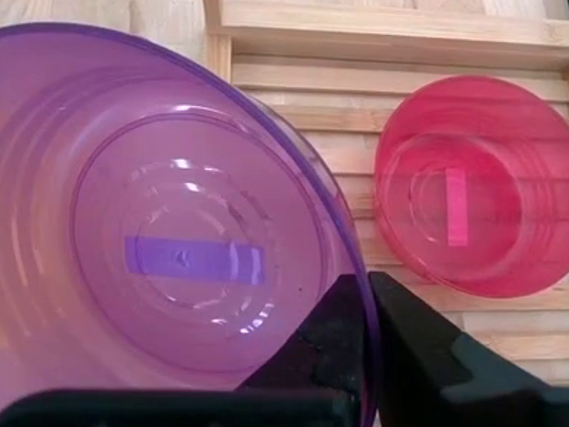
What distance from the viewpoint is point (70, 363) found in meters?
0.14

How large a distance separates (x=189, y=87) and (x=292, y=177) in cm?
3.4

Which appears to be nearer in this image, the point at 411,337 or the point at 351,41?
the point at 411,337

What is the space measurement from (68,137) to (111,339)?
0.06 metres

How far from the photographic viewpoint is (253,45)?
284mm

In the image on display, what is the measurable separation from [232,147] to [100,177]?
0.04 meters

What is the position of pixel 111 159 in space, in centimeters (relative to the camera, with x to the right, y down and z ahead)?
(-4.8, -1.5, 13.3)

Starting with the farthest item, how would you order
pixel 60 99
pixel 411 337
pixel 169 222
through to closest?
pixel 169 222 → pixel 60 99 → pixel 411 337

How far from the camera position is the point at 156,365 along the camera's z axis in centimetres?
14.3

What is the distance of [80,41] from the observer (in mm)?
95

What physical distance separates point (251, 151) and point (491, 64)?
23.9 centimetres

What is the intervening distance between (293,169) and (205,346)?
0.06 metres

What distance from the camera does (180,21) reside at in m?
0.30

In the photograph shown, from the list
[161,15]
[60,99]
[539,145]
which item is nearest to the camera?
[60,99]

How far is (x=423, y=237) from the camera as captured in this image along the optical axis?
26.7cm

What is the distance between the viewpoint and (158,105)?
12.2 cm

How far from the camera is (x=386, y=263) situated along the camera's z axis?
0.867 feet

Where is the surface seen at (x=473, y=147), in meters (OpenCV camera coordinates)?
(0.117, -0.041, 0.282)

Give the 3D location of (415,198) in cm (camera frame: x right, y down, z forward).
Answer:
(7.8, -0.9, 27.3)

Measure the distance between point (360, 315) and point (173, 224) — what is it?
0.238 feet

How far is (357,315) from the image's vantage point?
0.08 m

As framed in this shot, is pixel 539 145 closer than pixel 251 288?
No

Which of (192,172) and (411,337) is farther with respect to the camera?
(192,172)
